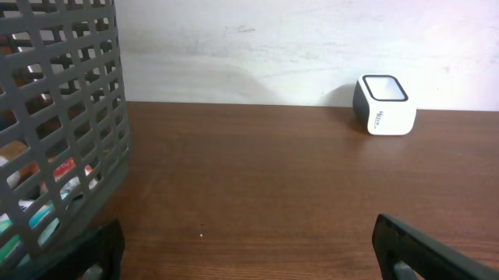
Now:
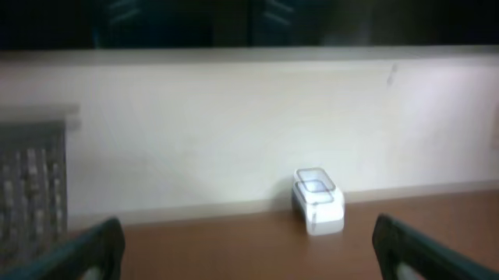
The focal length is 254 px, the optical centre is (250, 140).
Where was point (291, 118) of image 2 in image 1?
[368, 10]
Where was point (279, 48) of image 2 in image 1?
out of view
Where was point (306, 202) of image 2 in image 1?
[369, 111]
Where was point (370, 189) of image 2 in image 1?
[444, 110]
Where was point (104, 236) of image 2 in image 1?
on the gripper
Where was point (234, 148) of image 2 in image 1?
[293, 44]
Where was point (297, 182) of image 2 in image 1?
[361, 88]
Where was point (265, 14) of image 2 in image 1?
out of view
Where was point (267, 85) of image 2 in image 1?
out of view
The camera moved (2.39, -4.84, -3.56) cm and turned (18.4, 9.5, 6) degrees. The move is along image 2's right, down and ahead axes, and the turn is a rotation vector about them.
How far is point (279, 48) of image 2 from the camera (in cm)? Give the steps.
In image 1: out of view, so can't triangulate
Depth ≈ 59.6 cm
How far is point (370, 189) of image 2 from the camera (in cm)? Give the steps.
In image 1: (444, 110)
Lens distortion: small
With the camera's turn undone = (444, 110) rotated by (-18.4, -9.5, -6) degrees = (385, 175)
Parallax in x = 385 − 370 = 15 px
Pixels from centre = 385 − 250 = 135 px
Depth = (focal length × move right − pixels from centre × move ahead) / parallax = (254 × 2.39 − 135 × (-3.56)) / 15 = (607.06 − (-480.6)) / 15 = 1087.66 / 15 = 72.5 cm
